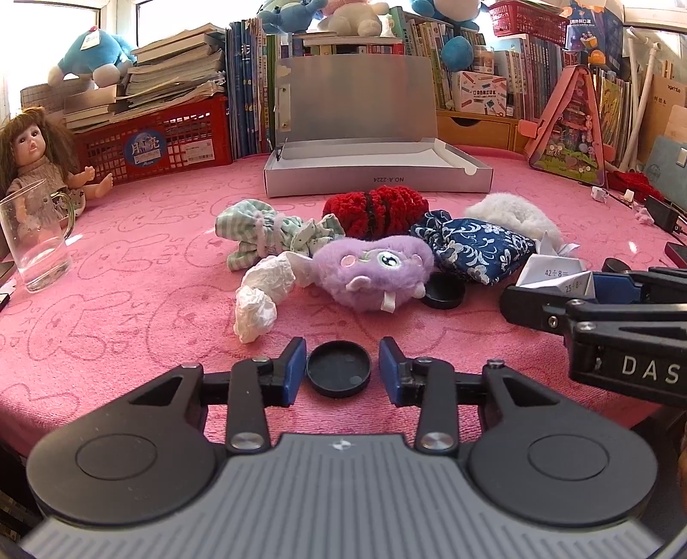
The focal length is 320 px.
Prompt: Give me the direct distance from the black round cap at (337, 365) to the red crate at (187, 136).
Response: 58.5 centimetres.

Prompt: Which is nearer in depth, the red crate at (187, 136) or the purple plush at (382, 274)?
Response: The purple plush.

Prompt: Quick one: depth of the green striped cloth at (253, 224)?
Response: 22.2 centimetres.

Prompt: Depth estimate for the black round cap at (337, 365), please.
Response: 15.3 centimetres.

